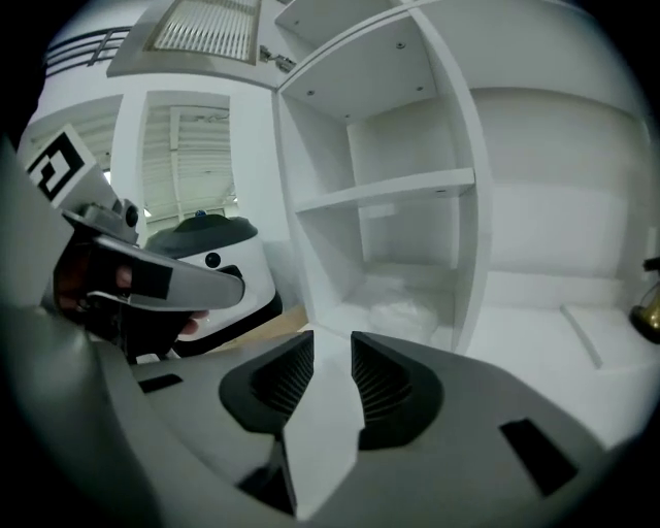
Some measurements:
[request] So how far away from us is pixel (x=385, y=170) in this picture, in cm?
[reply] The depth is 37.5 centimeters.
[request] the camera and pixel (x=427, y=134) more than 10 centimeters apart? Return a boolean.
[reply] True
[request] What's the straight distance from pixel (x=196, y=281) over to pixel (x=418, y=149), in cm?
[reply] Around 46.8 centimeters, point to point.
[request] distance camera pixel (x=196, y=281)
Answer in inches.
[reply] Approximately 3.1 inches.
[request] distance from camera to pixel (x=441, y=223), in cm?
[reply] About 34.2 centimeters from the camera.
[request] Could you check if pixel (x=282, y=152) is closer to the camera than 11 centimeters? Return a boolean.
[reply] False
